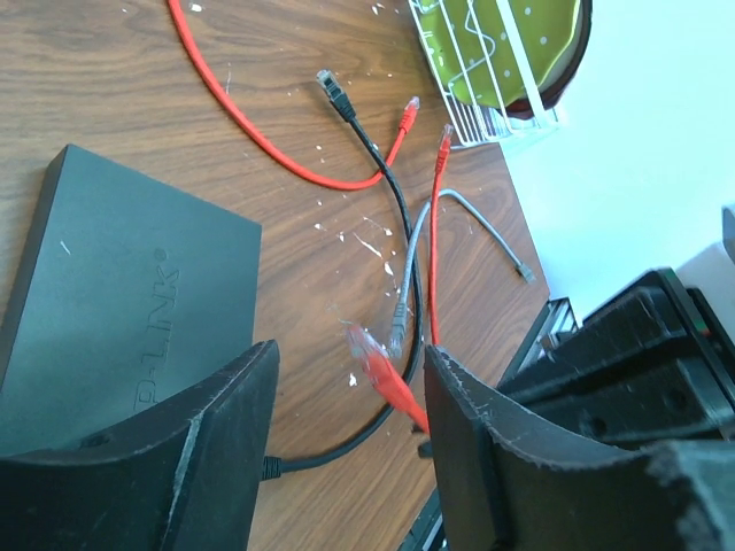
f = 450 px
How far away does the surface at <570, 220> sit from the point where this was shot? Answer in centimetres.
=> The depth is 75.5 cm.
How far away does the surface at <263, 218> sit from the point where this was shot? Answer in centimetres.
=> The depth is 29.0 cm.
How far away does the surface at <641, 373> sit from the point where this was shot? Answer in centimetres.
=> The depth is 17.5 cm.
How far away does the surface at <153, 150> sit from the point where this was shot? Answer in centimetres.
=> The depth is 23.9 cm.
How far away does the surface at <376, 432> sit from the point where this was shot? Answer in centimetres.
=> The depth is 32.9 cm.
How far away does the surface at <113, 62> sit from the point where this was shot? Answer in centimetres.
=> The depth is 23.2 cm.
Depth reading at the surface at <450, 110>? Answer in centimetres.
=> Depth: 52.1 cm.
